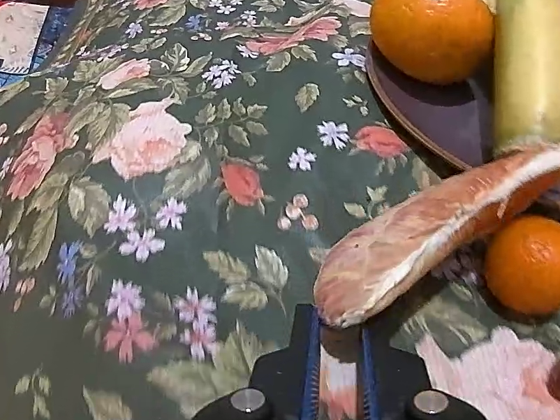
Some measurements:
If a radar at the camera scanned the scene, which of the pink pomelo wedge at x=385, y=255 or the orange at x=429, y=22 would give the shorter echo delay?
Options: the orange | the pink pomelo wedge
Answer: the pink pomelo wedge
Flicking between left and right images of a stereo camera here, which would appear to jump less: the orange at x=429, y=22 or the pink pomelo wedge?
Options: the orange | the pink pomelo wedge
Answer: the orange
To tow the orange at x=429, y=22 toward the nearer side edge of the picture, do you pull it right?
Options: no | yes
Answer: yes
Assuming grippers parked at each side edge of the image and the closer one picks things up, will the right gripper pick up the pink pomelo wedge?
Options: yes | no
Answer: yes
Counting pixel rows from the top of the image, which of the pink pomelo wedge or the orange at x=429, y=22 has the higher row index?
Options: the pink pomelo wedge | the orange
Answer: the pink pomelo wedge
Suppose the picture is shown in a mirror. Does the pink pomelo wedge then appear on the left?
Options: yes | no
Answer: yes
